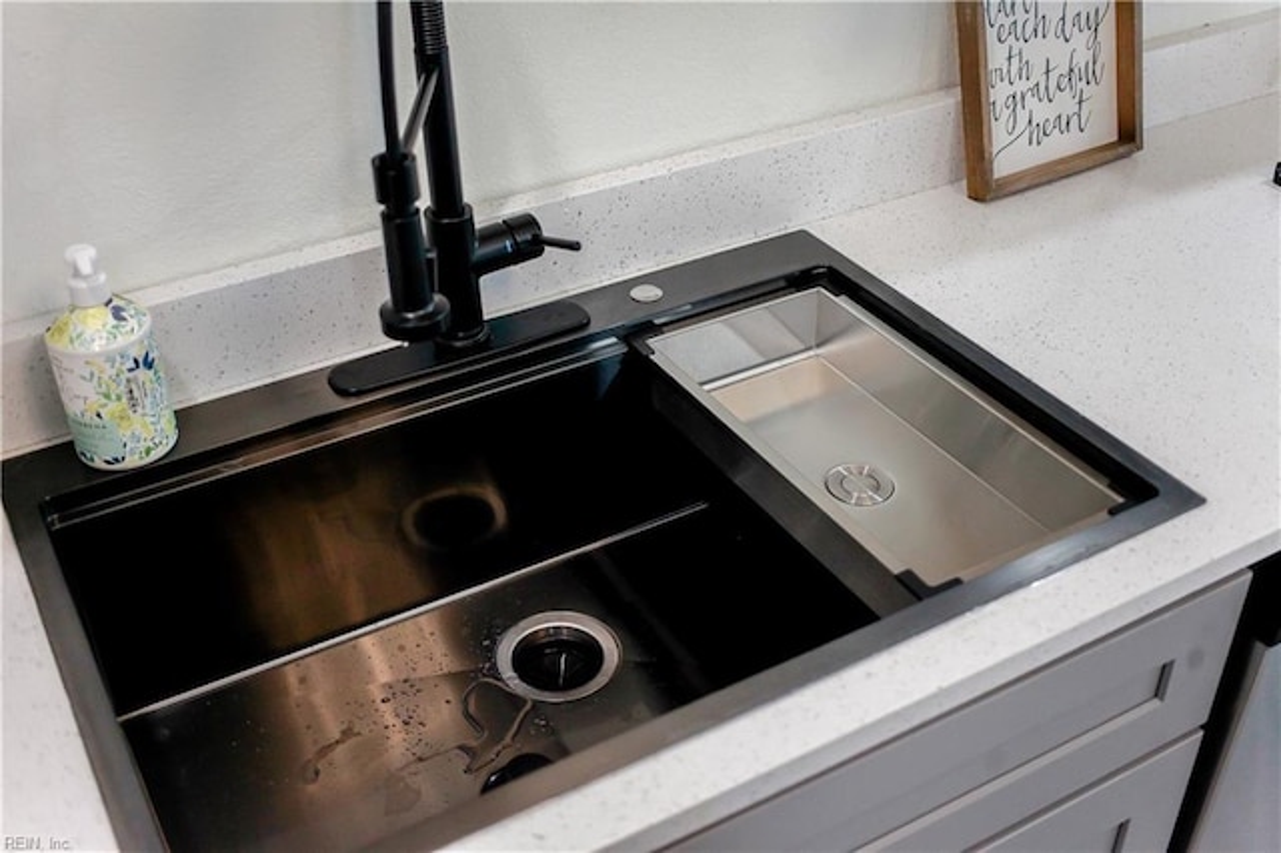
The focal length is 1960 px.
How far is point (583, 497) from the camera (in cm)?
177.6
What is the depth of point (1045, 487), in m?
1.606
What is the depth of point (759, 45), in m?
1.805
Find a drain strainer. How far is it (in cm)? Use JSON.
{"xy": [557, 655], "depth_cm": 169.4}
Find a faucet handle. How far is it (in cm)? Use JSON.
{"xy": [513, 243], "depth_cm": 164.3}
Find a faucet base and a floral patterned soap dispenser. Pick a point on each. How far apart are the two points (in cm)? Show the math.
Faucet base: pixel (457, 357), depth ≈ 167.8 cm
Floral patterned soap dispenser: pixel (109, 373), depth ≈ 151.2 cm
Offset across the image ≈ 25.3 cm
Depth offset = 167.8 − 151.2 = 16.6 cm
Total distance = √(offset across the image² + depth offset²) = √(25.3² + 16.6²) = 30.3 cm
